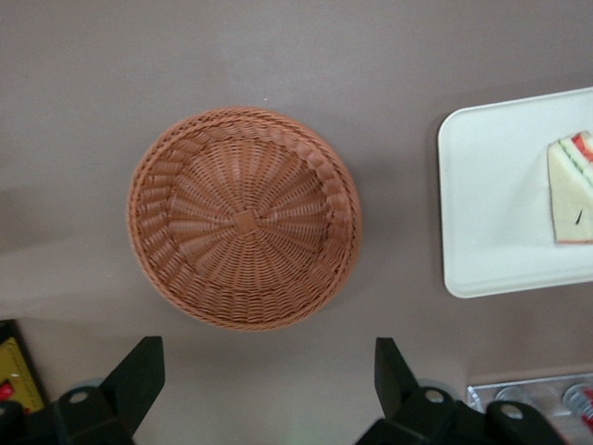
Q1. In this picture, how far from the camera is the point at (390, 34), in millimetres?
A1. 429 millimetres

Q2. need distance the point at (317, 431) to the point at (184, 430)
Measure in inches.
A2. 9.0 inches

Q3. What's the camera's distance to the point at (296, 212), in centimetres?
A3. 48.4 centimetres

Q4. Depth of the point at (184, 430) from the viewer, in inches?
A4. 24.3 inches

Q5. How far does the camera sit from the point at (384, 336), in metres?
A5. 0.554 metres

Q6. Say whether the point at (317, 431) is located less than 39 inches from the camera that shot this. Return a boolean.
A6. True

